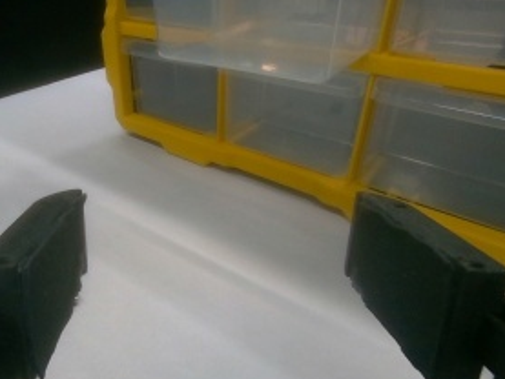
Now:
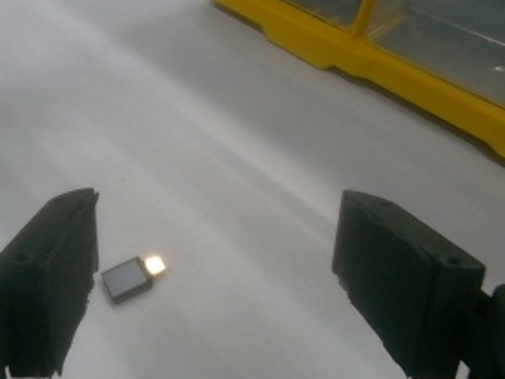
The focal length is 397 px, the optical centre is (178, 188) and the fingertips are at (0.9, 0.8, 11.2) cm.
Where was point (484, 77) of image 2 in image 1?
[301, 154]
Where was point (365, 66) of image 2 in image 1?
[230, 158]
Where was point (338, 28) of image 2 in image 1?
[210, 137]
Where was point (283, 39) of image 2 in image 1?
[176, 149]
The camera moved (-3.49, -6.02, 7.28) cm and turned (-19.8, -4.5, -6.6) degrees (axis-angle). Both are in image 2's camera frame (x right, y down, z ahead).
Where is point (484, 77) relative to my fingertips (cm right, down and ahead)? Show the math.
Same point in image 1: (301, 154)
Lens distortion: small
Without the rotation = (301, 154) rotated by (19.8, 4.5, 6.6) degrees = (361, 21)
Parallax in x = 361 - 484 = -123 px
Pixels from centre = 361 - 178 = 183 px
Depth = (focal length · move right - pixels from centre · move ahead) / parallax = (397 · (-3.49) - 183 · 7.28) / (-123) = (-1385.53 - 1332.24) / (-123) = -2717.77 / (-123) = 22.1 cm
Right of the camera ≈ 17.2 cm
Down from the camera ≈ -6.3 cm
Offset = (right, down, depth) - fingertips = (17.2, -6.3, 22.1) - (0.9, 0.8, 11.2) = (16.3, -7.1, 10.9) cm
Would the fingertips close on that exact spot? no
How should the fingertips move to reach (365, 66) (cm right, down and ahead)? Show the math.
Same point in image 1: (230, 158)
Lens distortion: small
Without the rotation = (230, 158) rotated by (19.8, 4.5, 6.6) degrees = (281, 18)
Parallax in x = 281 - 365 = -84 px
Pixels from centre = 281 - 178 = 103 px
Depth = (focal length · move right - pixels from centre · move ahead) / parallax = (397 · (-3.49) - 103 · 7.28) / (-84) = (-1385.53 - 749.84) / (-84) = -2135.37 / (-84) = 25.4 cm
Right of the camera = (x - centre x) · depth / focal length = (365 - 178) · 25.4 / 397 = 12.0 cm
Down from the camera = (y - centre y) · depth / focal length = (66 - 188) · 25.4 / 397 = -7.8 cm
Offset = (right, down, depth) - fingertips = (12.0, -7.8, 25.4) - (0.9, 0.8, 11.2) = (11.1, -8.6, 14.2) cm
Would the fingertips close on that exact spot? no
